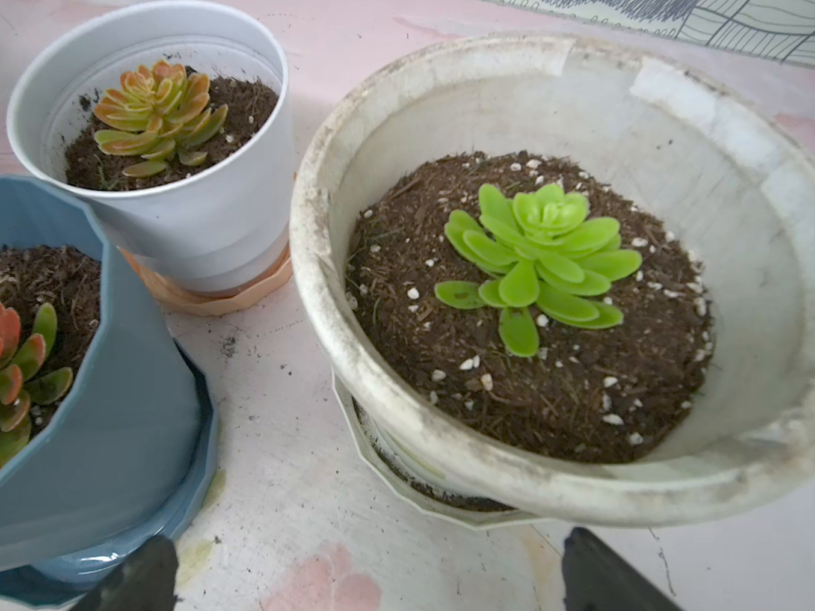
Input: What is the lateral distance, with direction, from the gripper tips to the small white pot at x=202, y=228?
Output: Seen from the wrist camera, the small white pot at x=202, y=228 is offset from the fingertips by 7.8 centimeters to the left.
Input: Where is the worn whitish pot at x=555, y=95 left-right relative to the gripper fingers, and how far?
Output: Relative to the jaws, the side-to-side position of the worn whitish pot at x=555, y=95 is 8.0 centimeters to the right.
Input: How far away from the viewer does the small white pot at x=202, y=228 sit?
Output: The small white pot at x=202, y=228 sits 19.1 centimeters from the camera.
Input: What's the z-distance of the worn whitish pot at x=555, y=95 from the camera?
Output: In this image, the depth of the worn whitish pot at x=555, y=95 is roughly 17.1 centimeters.
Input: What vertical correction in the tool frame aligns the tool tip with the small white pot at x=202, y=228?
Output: To line the gripper up with the small white pot at x=202, y=228 in its own frame, it must move 3.9 centimeters up.
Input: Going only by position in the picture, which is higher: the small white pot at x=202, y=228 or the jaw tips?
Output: In the picture, the small white pot at x=202, y=228 appears higher than the jaw tips.
